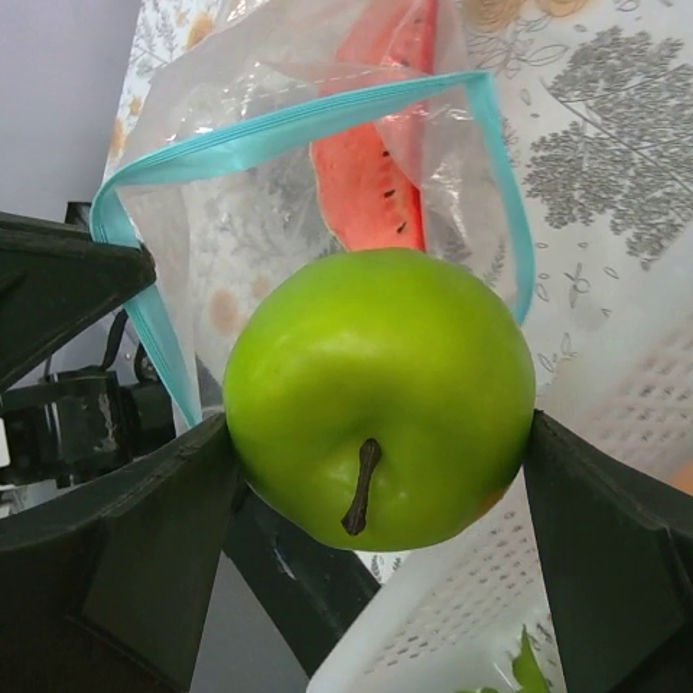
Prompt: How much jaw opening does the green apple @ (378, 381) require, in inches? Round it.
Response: Measured across, the green apple @ (378, 381) comes to 3 inches.

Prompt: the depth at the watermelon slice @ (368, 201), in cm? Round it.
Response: The camera is separated from the watermelon slice @ (368, 201) by 27 centimeters.

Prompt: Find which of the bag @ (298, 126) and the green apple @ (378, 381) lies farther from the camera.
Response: Looking at the bag @ (298, 126) and the green apple @ (378, 381), the one further back is the bag.

